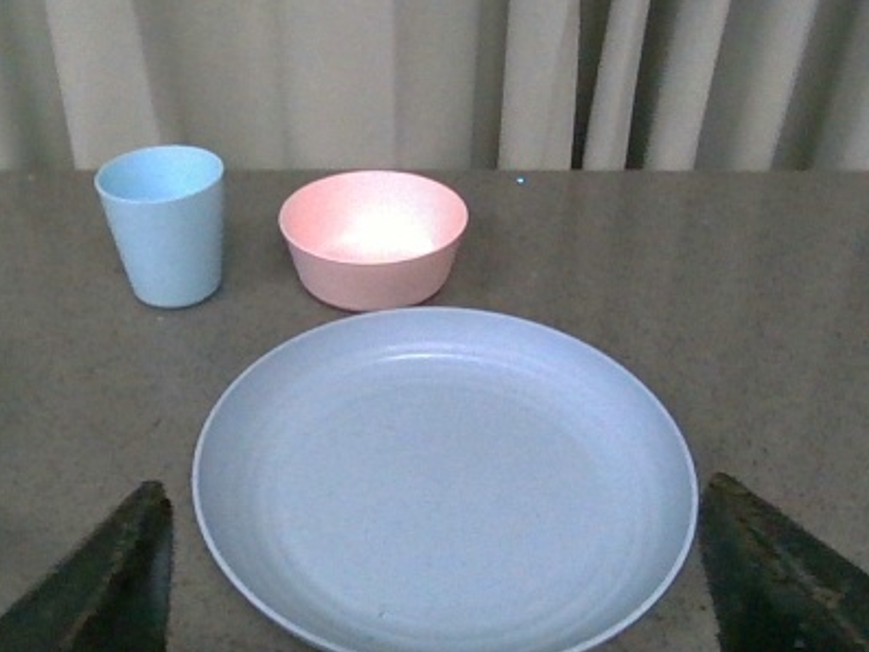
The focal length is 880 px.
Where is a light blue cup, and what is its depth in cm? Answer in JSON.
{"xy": [154, 219], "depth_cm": 50.5}
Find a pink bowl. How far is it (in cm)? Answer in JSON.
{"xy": [373, 235], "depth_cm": 60.7}
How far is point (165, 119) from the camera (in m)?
0.704
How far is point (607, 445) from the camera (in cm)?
42.2
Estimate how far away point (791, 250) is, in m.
0.611
